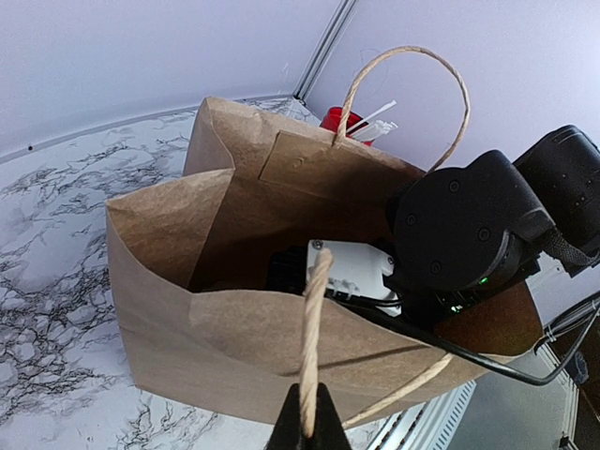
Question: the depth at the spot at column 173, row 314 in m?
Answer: 0.129 metres

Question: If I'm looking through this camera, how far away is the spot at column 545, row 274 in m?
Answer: 0.622 metres

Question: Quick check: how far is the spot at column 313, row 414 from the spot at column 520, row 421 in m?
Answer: 0.732 metres

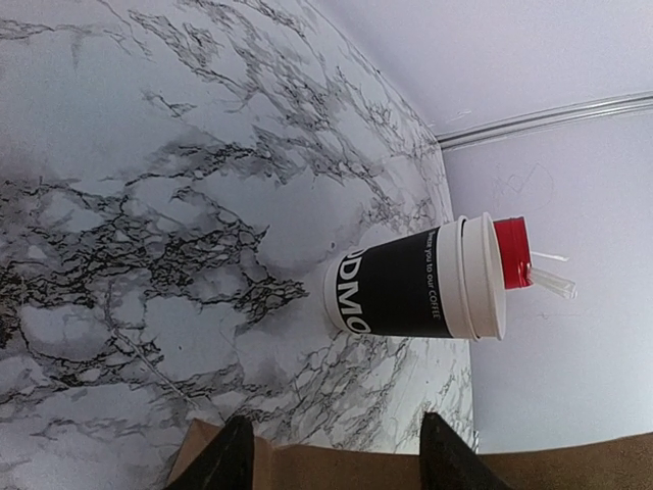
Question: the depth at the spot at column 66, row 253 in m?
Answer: 0.112 metres

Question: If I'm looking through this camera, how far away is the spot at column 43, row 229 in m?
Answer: 0.104 metres

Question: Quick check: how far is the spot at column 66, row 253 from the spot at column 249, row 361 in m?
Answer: 0.116 metres

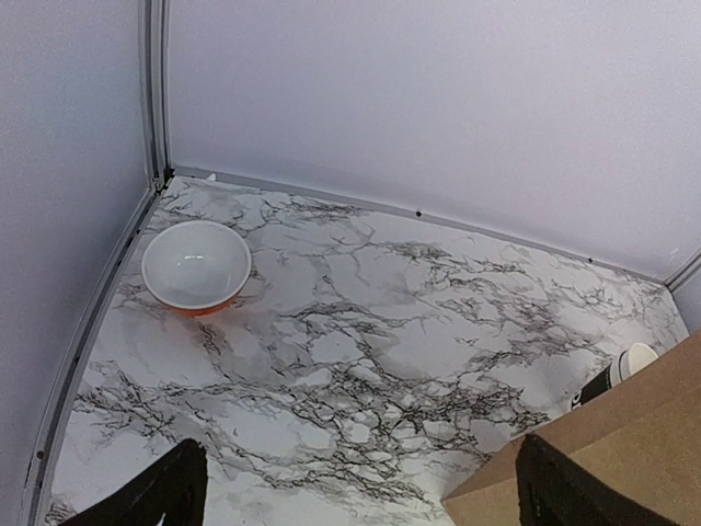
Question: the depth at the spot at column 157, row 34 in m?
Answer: 0.367 metres

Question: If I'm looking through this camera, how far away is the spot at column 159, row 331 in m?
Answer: 0.356 metres

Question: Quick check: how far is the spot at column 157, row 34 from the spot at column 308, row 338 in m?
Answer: 0.437 metres

